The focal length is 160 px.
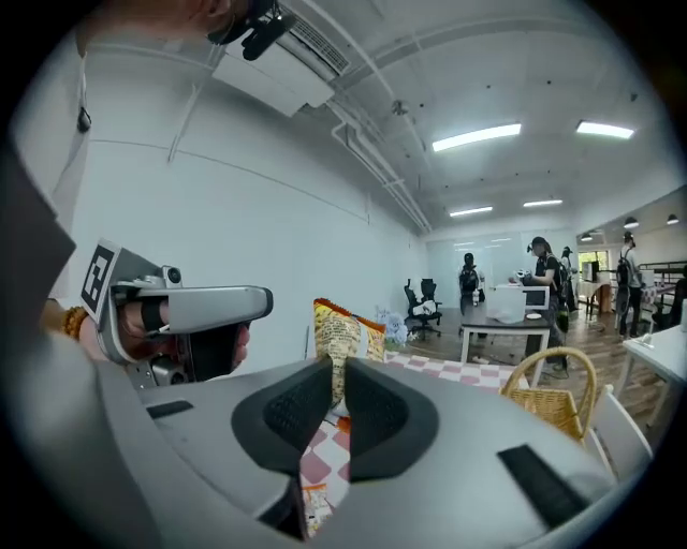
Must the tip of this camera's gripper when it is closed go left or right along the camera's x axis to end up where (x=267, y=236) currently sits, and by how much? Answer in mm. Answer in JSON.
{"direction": "left", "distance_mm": 596}

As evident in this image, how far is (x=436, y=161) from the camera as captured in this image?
270.1cm

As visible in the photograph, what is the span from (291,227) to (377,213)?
1.828 m

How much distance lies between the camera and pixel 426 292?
3.240m

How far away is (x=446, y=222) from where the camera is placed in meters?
4.446

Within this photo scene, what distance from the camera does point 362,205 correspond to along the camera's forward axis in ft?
7.763

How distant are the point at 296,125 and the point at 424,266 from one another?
4.883 m

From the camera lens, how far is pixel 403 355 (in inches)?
31.66

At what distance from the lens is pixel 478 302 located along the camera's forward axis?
1.708 meters

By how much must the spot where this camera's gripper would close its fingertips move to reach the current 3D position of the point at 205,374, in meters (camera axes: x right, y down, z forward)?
(-0.124, 0.045, 0.005)

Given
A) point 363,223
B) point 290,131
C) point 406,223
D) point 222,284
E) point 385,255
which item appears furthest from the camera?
point 406,223

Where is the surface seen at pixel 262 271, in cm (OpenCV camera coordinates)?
(-62.3, -0.4, 119.1)

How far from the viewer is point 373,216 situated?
260.5cm

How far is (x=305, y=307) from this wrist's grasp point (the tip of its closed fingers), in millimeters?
1451

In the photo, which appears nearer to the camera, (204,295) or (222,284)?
(204,295)

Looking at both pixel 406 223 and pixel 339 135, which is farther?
pixel 406 223

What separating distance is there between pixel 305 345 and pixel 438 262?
475.4 centimetres

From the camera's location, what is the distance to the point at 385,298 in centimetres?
278.5

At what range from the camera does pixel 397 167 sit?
2.881 metres

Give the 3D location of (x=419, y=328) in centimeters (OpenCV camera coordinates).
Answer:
(144.2, 105.6, 277.0)

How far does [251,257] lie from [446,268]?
16.818ft

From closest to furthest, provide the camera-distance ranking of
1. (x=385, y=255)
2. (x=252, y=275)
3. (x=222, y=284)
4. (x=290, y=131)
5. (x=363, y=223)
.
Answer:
(x=222, y=284) < (x=252, y=275) < (x=290, y=131) < (x=363, y=223) < (x=385, y=255)

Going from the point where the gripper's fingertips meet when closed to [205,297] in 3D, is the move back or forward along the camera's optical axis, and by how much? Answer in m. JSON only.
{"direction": "back", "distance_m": 0.018}

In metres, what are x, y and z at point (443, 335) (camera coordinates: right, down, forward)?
(1.813, 1.121, 2.501)

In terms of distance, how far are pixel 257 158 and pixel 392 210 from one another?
9.390 ft

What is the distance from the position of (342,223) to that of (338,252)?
1.306 feet

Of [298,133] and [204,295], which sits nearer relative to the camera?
[204,295]
